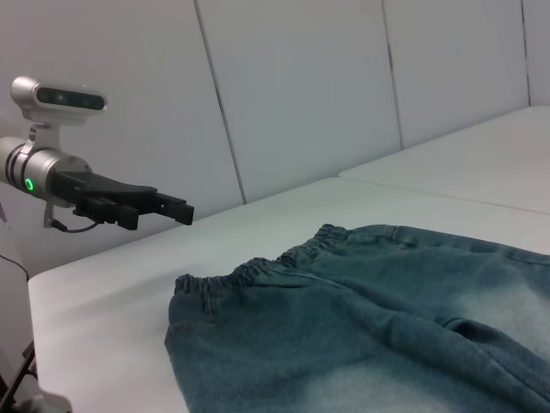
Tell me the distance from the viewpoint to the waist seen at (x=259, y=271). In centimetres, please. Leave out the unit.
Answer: 64.0
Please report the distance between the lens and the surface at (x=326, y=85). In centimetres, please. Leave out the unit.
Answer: 110.5
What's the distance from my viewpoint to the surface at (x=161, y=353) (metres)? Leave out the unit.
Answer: 0.536
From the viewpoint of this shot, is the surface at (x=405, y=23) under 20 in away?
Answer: Nope
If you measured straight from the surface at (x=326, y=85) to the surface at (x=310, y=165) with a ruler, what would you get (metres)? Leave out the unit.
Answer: 0.172
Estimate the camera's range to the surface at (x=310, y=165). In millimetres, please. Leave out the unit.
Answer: 1137
